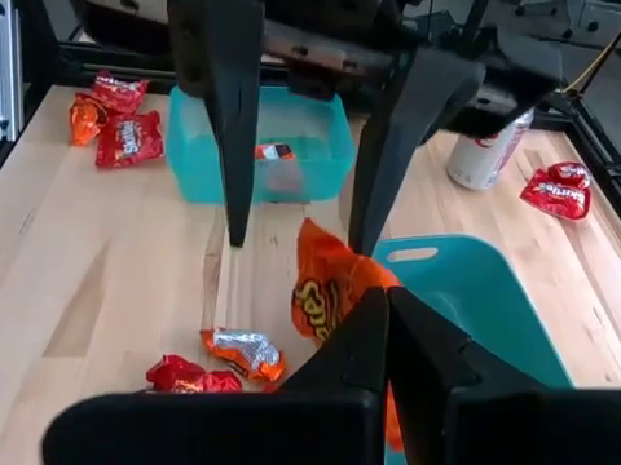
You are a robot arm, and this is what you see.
quick q: the packet @ <322, 291> under 220 millimeters from the cam? Return a boolean.
true
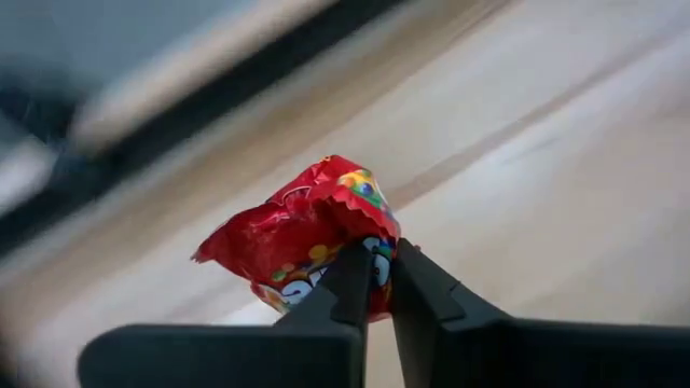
quick q: the crumpled red candy packet @ <307, 231> under 140 millimeters from the cam? Return a boolean.
true
